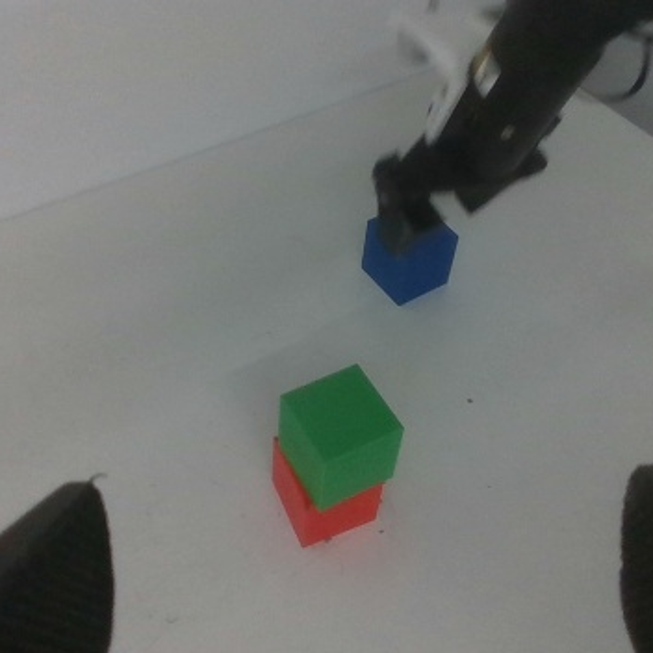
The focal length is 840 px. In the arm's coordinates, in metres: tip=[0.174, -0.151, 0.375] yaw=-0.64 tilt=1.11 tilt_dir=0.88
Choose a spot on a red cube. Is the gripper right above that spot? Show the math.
Red cube: at (316, 524)
Spot straight below the gripper: below the picture
Gap right in the picture ≈ 0.008 m
Gap up in the picture ≈ 0.180 m
Picture right, in the arm's axes = (cos(yaw), sin(yaw)) = (cos(-0.64), sin(-0.64)) = (0.802, -0.597)
Picture up, in the arm's axes = (-sin(yaw), cos(yaw)) = (0.597, 0.802)
Move = gap right × picture right + gap up × picture up = 0.008 × (0.802, -0.597) + 0.180 × (0.597, 0.802) = (0.114, 0.140) m
New position = tip + move = (0.174, -0.151) + (0.114, 0.140) = (0.288, -0.011) m
Distance to move = √(0.114² + 0.140²) = 0.181 m
Lined up (within 0.02 m)? 0.181 ≥ 0.02, so no
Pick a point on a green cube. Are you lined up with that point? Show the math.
Green cube: at (336, 422)
Spot straight below the gripper: below the picture
Gap right in the picture ≈ 0.016 m
Gap up in the picture ≈ 0.200 m
Picture right, in the arm's axes = (cos(yaw), sin(yaw)) = (cos(-0.64), sin(-0.64)) = (0.802, -0.597)
Picture up, in the arm's axes = (-sin(yaw), cos(yaw)) = (0.597, 0.802)
Move = gap right × picture right + gap up × picture up = 0.016 × (0.802, -0.597) + 0.200 × (0.597, 0.802) = (0.132, 0.151) m
New position = tip + move = (0.174, -0.151) + (0.132, 0.151) = (0.306, 0.000) m
Distance to move = √(0.132² + 0.151²) = 0.201 m
Lined up (within 0.02 m)? 0.201 ≥ 0.02, so no
